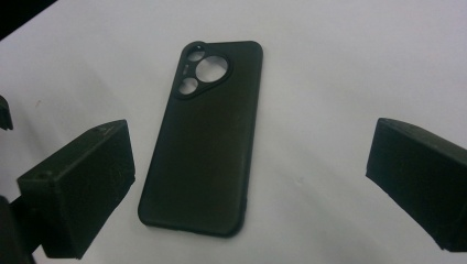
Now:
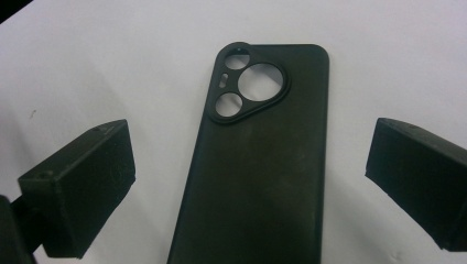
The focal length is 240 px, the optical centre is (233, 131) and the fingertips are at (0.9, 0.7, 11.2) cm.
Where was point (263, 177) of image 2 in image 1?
[210, 133]
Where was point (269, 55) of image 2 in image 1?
[218, 49]
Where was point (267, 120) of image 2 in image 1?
[214, 94]
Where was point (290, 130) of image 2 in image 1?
[230, 100]
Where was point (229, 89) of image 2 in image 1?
[189, 75]
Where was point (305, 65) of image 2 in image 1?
[244, 55]
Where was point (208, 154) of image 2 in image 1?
[172, 121]
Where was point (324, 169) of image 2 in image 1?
[254, 125]
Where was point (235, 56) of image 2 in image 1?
[196, 53]
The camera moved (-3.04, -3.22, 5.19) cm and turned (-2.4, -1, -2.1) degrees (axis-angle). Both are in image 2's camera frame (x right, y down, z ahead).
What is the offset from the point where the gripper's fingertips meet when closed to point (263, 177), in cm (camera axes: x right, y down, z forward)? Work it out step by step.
In image 1: (210, 133)
Lens distortion: small
Corrected for the turn = (210, 133) rotated by (2.4, 1, 2.1) degrees = (214, 122)
Disparity in y = 122 - 177 = -55 px
Pixels from centre = 122 - 131 = -9 px
Depth = (focal length * move down - pixels from centre * move ahead) / disparity = (240 * (-3.22) - (-9) * 5.19) / (-55) = (-772.8 - (-46.71)) / (-55) = -726.09 / (-55) = 13.2 cm
Right of the camera = (x - centre x) * depth / focal length = (263 - 233) * 13.2 / 240 = 1.6 cm
Down from the camera = (y - centre y) * depth / focal length = (177 - 131) * 13.2 / 240 = 2.5 cm
Offset = (right, down, depth) - fingertips = (1.6, 2.5, 13.2) - (0.9, 0.7, 11.2) = (0.7, 1.8, 2.0) cm
Between the fingers? no
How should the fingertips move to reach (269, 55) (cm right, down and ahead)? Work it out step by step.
In image 1: (218, 49)
Lens distortion: small
Corrected for the turn = (218, 49) rotated by (2.4, 1, 2.1) degrees = (225, 37)
Disparity in x = 225 - 269 = -44 px
Pixels from centre = 225 - 233 = -8 px
Depth = (focal length * move right - pixels from centre * move ahead) / disparity = (240 * (-3.04) - (-8) * 5.19) / (-44) = (-729.6 - (-41.52)) / (-44) = -688.08 / (-44) = 15.6 cm
Right of the camera = (x - centre x) * depth / focal length = (269 - 233) * 15.6 / 240 = 2.3 cm
Down from the camera = (y - centre y) * depth / focal length = (55 - 131) * 15.6 / 240 = -4.9 cm
Offset = (right, down, depth) - fingertips = (2.3, -4.9, 15.6) - (0.9, 0.7, 11.2) = (1.4, -5.6, 4.4) cm
Between the fingers? no
